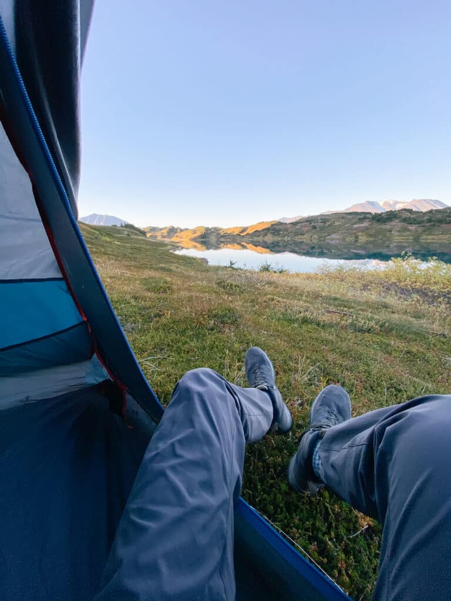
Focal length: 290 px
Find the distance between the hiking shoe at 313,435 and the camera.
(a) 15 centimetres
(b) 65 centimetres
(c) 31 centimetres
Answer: b
